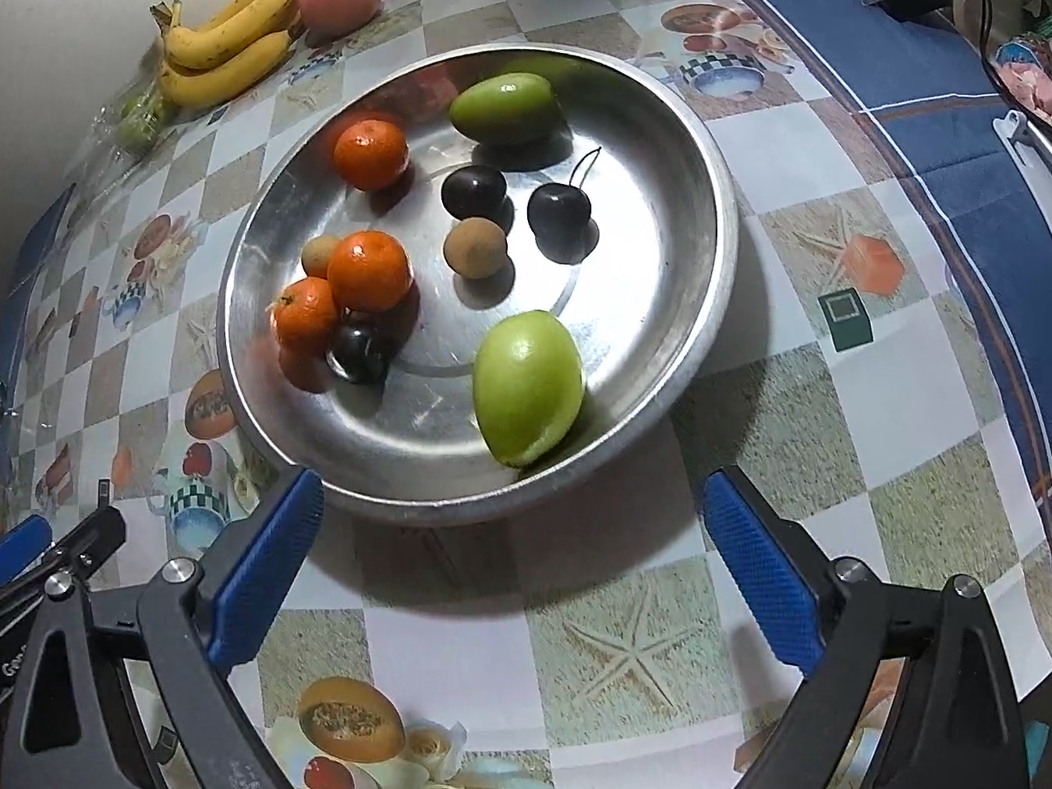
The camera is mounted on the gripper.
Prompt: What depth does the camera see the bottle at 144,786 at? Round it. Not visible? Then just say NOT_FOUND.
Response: NOT_FOUND

Prompt: Give a pixel on a green oval fruit, and its distance along the optical axis in inches. Not visible? Then just say NOT_FOUND.
Response: 529,378, 6 in

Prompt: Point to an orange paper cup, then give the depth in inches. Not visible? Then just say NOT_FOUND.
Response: NOT_FOUND

Prompt: Let me know the depth of the steel pan at 677,300. Round it. Not visible? Then just say NOT_FOUND.
Response: 7 in.

